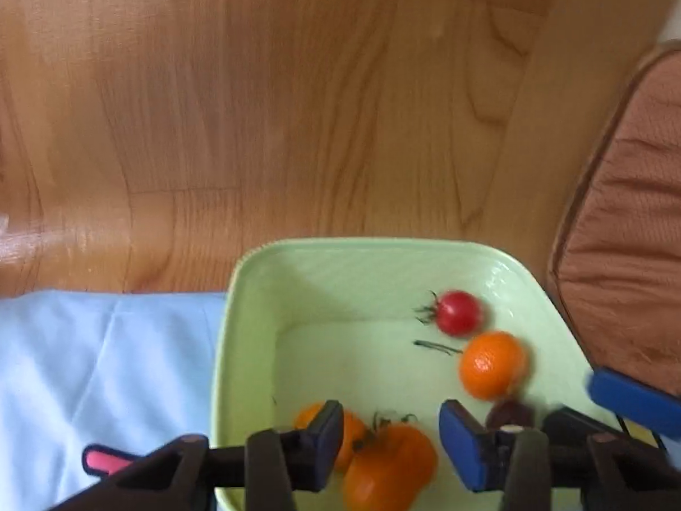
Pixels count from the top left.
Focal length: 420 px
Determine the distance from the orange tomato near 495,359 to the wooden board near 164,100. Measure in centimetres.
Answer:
24.9 centimeters
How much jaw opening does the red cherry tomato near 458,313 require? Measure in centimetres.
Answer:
3.2 centimeters
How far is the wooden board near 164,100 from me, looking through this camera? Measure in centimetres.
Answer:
20.3 centimeters
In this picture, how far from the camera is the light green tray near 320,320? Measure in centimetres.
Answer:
25.8 centimeters
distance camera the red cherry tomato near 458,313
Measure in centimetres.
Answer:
24.9 centimeters
